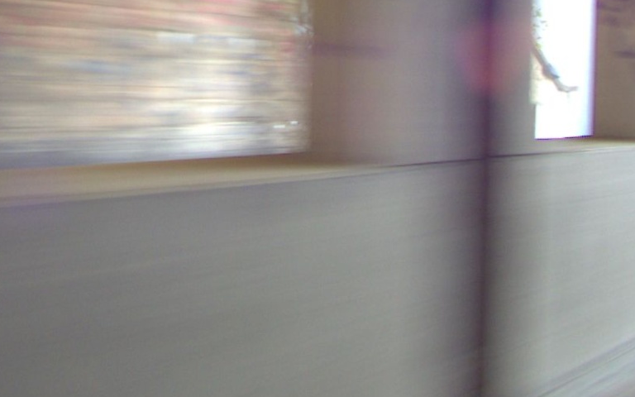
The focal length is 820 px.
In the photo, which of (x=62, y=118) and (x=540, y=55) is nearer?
(x=540, y=55)

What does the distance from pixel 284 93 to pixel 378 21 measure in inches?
19.8

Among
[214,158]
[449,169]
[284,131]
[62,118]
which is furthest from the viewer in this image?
[62,118]

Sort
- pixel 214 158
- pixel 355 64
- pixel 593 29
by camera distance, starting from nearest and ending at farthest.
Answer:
pixel 214 158
pixel 355 64
pixel 593 29

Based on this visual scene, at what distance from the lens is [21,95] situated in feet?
29.0

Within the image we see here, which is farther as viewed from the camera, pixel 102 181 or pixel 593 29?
pixel 102 181

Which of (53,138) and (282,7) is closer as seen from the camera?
(282,7)

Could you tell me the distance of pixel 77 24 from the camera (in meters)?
9.34

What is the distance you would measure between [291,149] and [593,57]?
317cm

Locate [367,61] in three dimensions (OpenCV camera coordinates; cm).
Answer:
(18, -49, 310)

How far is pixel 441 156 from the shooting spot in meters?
3.51

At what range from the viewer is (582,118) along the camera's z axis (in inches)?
229

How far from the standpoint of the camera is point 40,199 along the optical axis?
8584mm

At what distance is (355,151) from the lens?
318 centimetres

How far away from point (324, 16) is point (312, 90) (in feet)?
0.93

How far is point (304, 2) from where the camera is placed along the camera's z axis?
3.24 m

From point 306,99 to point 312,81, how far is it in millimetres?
80

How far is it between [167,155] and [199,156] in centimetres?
12

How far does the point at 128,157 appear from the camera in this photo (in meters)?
2.76

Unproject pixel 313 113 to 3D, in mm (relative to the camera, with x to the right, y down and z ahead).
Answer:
(-18, -318, 3263)

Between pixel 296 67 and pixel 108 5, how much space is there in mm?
7034

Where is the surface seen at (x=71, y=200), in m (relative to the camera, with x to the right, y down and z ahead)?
(-2.62, 0.05, 8.57)

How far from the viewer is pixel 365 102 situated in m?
3.13
